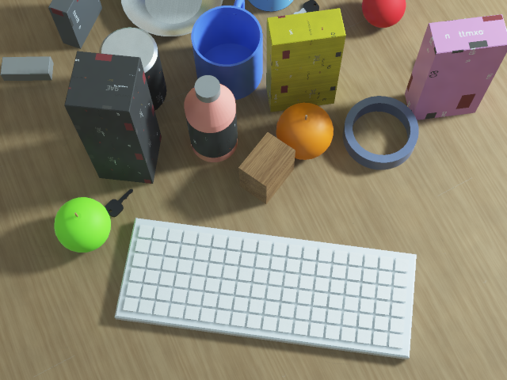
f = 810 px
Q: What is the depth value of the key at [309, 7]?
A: 116 centimeters
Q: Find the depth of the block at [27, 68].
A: 111 centimeters
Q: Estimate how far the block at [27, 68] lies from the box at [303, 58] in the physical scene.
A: 39 centimeters
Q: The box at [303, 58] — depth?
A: 98 centimeters
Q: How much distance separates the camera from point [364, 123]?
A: 109 centimeters
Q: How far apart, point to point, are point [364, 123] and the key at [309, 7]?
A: 20 centimeters
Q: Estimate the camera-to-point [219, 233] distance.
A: 102 centimeters
